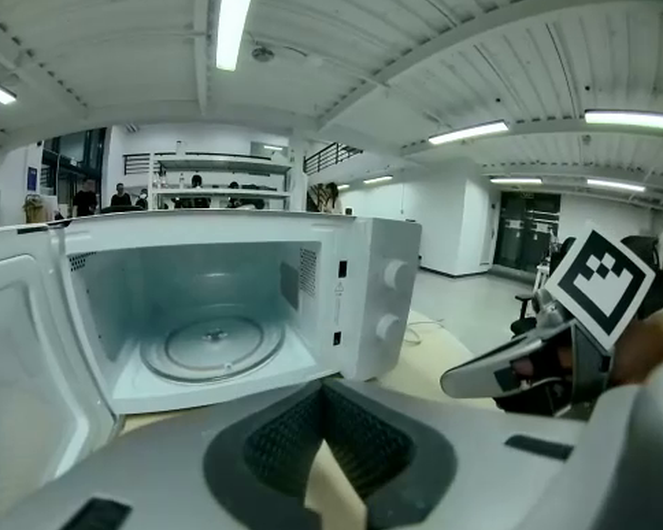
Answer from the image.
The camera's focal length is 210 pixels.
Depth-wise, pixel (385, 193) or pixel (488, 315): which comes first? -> Looking at pixel (385, 193) and pixel (488, 315), the camera sits closer to pixel (488, 315).
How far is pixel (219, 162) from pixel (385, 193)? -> Pixel (385, 193) lies at a distance from pixel (219, 162) of about 4.8 m.
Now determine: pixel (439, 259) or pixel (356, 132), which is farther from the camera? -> For pixel (439, 259) versus pixel (356, 132), the deeper object is pixel (439, 259).
